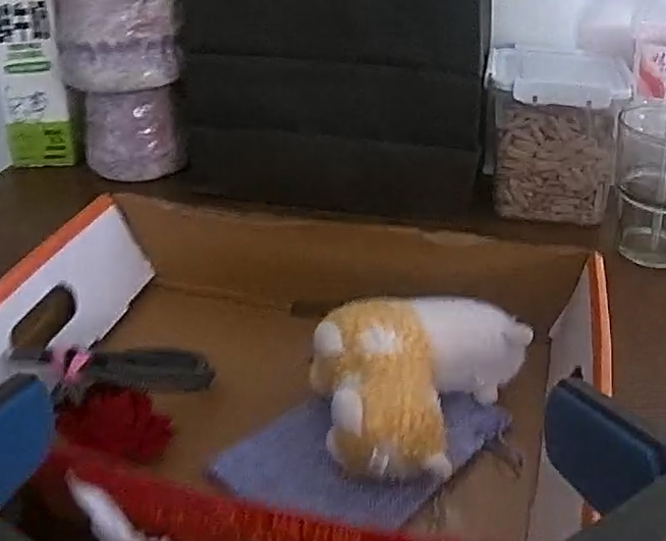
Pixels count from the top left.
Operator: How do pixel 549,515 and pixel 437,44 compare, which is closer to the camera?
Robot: Pixel 549,515.
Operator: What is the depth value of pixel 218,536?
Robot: 29.6 centimetres.
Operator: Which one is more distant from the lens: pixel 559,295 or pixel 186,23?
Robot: Pixel 186,23.
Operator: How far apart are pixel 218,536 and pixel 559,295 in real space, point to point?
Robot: 26.4 centimetres.
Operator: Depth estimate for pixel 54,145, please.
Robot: 73.4 centimetres.
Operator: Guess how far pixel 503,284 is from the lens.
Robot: 46.5 centimetres.
